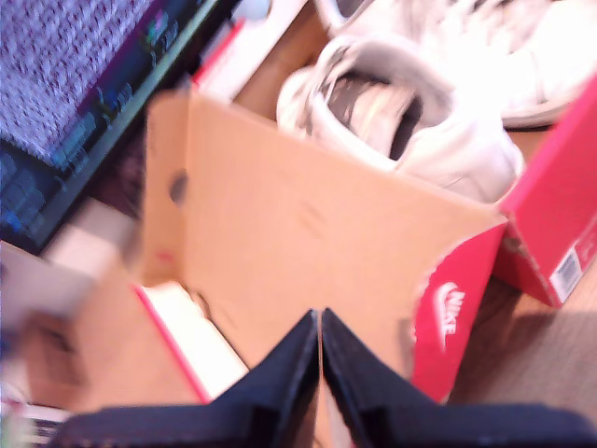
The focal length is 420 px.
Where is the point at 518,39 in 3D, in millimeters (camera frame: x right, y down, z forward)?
(154, -143, 313)

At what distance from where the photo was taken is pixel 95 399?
466mm

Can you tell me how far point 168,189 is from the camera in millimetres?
427

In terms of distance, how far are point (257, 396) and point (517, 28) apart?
341 mm

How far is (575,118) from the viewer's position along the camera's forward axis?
0.163 metres

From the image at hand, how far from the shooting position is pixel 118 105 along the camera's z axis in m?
0.432

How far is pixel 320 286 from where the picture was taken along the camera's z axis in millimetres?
252

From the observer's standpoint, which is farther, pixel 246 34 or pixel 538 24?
pixel 246 34

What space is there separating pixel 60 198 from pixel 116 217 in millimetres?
154

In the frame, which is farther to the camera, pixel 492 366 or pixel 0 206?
pixel 0 206

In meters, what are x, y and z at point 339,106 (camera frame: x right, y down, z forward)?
(0.025, -0.104, 0.347)

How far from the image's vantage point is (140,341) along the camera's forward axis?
1.531ft

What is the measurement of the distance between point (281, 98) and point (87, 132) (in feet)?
0.650

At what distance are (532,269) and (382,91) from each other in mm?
184

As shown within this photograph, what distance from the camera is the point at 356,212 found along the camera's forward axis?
0.220 metres

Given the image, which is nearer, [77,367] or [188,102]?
[188,102]

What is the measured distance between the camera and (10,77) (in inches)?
14.92

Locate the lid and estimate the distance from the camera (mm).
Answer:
[307,252], 260 mm
